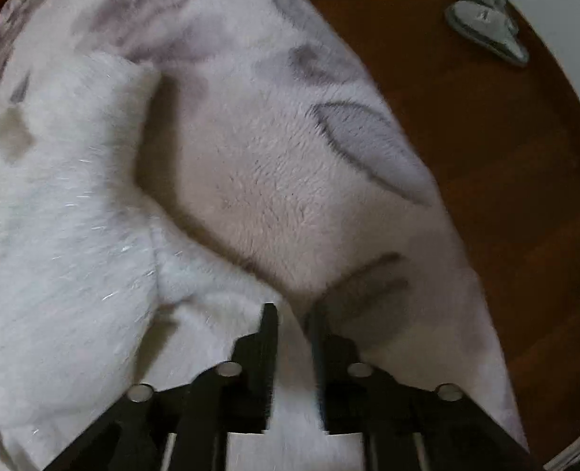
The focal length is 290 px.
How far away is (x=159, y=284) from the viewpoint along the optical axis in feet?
0.38

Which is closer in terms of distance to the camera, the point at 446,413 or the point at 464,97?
the point at 446,413

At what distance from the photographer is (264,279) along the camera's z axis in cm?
11.5

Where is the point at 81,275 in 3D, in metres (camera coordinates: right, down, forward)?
(-0.094, 0.017, 0.108)

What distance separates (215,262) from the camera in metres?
0.12

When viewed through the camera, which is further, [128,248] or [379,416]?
[128,248]

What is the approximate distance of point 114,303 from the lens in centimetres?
11.1

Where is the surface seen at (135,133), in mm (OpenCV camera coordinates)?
(-75, -50, 123)

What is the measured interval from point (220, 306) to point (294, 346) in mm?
34

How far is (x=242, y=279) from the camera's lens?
11.4cm

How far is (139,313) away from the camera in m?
0.11

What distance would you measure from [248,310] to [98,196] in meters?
0.08

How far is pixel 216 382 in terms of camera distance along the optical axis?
0.231 ft

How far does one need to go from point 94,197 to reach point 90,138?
0.03 meters

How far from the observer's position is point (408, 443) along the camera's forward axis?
0.05 m

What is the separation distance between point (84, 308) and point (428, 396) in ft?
0.46
